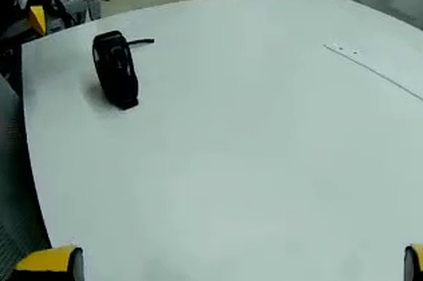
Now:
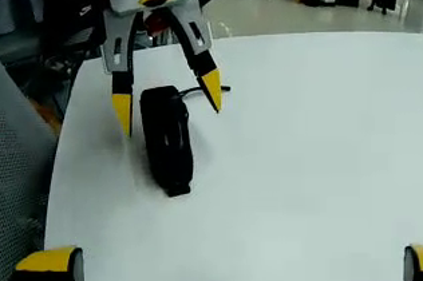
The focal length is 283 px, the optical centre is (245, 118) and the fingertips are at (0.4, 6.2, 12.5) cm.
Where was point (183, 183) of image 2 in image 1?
[133, 99]
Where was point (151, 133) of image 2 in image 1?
[103, 67]
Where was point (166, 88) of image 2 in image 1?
[113, 32]
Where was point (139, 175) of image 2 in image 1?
[96, 103]
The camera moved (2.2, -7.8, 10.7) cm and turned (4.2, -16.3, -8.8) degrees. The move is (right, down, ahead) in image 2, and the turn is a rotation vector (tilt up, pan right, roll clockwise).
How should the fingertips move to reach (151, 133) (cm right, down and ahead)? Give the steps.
Match in image 1: (103, 67)
Lens distortion: too large to triangulate
Depth by eye: about 26.7 cm
Right of the camera: about -9.2 cm
Down from the camera: about 1.5 cm
From the fingertips = (right, down, depth) - fingertips = (-9.2, 1.5, 26.7) - (0.4, 6.2, 12.5) = (-9.6, -4.7, 14.2) cm
Between the fingers? no
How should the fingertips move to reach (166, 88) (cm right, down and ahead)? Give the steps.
Match in image 1: (113, 32)
Lens distortion: too large to triangulate
Depth by eye: about 28.2 cm
Right of the camera: about -8.1 cm
Down from the camera: about -3.0 cm
From the fingertips = (right, down, depth) - fingertips = (-8.1, -3.0, 28.2) - (0.4, 6.2, 12.5) = (-8.5, -9.2, 15.7) cm
Between the fingers? no
